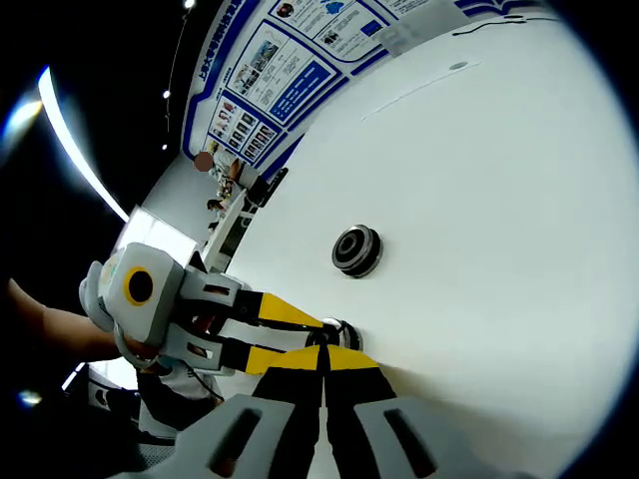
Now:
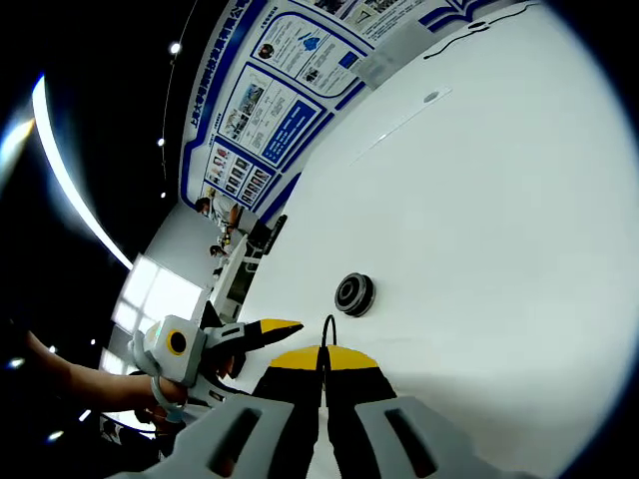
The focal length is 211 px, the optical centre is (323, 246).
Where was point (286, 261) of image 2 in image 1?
[281, 214]
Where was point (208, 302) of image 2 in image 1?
[196, 251]
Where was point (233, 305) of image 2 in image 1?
[225, 260]
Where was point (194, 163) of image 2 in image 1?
[198, 116]
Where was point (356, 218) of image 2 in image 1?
[365, 171]
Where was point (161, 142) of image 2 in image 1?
[166, 94]
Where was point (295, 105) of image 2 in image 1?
[309, 65]
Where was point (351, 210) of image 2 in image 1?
[360, 163]
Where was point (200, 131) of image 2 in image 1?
[208, 84]
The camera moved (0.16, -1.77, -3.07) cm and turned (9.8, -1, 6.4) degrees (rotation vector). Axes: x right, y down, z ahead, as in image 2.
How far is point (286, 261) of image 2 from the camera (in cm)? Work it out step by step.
In image 1: (281, 214)
Lens distortion: small
With the camera's turn undone = (281, 214) rotated by (-9.8, 1, -6.4) degrees = (284, 255)
Parallax in y = 255 - 261 = -6 px, too small to triangulate
Depth: about 48.3 cm
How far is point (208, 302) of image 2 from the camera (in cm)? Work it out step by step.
In image 1: (196, 251)
Lens distortion: too large to triangulate
Depth: about 53.8 cm
